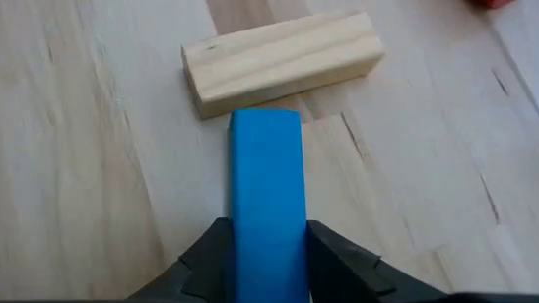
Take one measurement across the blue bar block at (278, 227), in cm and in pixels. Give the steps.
Physical size ≈ 2.2 cm
Endpoints: (233, 228), (304, 227)
Size in pixels = √((304 − 233)² + (228 − 227)²) = 71 px
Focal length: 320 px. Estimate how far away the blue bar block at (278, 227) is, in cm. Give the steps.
Distance = focal length × physical size / size in pixels = 320 × 2.2 / 71 = 9.9 cm
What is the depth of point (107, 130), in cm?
11.7
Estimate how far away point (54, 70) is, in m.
0.12
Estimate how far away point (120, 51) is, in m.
0.12
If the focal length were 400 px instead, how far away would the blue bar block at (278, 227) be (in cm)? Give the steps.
Distance = focal length × physical size / size in pixels = 400 × 2.2 / 71 = 12.4 cm
